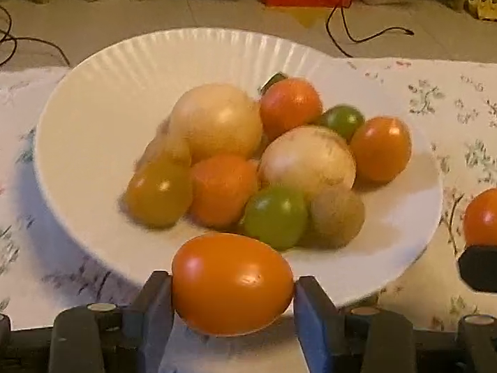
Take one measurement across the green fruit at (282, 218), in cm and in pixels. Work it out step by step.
True size ≈ 2.9 cm
Edges: (248, 201), (305, 229)
Size in pixels = √((305 - 248)² + (229 - 201)²) = 64 px
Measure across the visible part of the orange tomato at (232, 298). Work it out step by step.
True size ≈ 2.9 cm
Edges: (232, 234), (232, 335)
Size in pixels = 335 - 234 = 101 px
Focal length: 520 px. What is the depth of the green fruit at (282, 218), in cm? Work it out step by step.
Distance from the camera = focal length · true size / size in pixels = 520 · 2.9 / 64 = 23.6 cm
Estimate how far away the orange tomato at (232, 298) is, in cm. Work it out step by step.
Distance from the camera = focal length · true size / size in pixels = 520 · 2.9 / 101 = 14.9 cm
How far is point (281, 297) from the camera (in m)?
0.145
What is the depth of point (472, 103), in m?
0.392
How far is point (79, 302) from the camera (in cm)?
22.3
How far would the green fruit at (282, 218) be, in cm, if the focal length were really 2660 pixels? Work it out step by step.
Distance from the camera = focal length · true size / size in pixels = 2660 · 2.9 / 64 = 120.5 cm
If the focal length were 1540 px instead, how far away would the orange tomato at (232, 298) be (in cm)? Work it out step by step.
Distance from the camera = focal length · true size / size in pixels = 1540 · 2.9 / 101 = 44.2 cm
